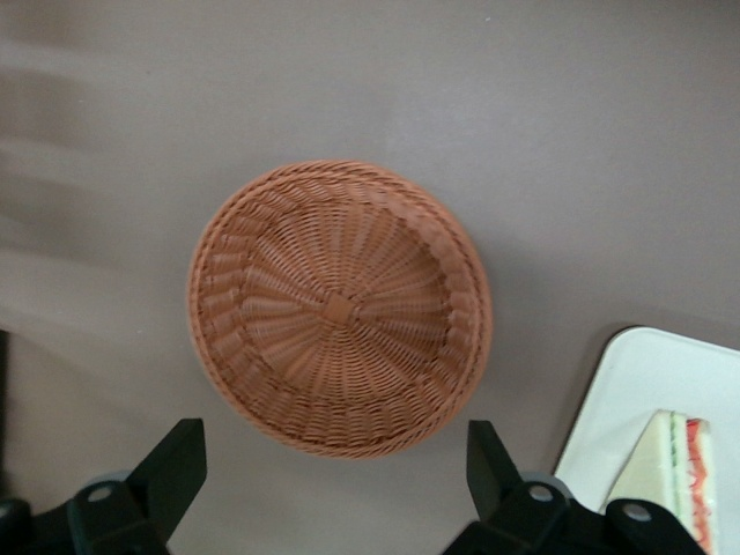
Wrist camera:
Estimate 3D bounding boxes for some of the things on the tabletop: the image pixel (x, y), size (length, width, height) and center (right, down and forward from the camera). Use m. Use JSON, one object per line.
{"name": "brown wicker basket", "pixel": [339, 308], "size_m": [0.281, 0.280, 0.059], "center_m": [-0.031, 0.034, 0.445]}

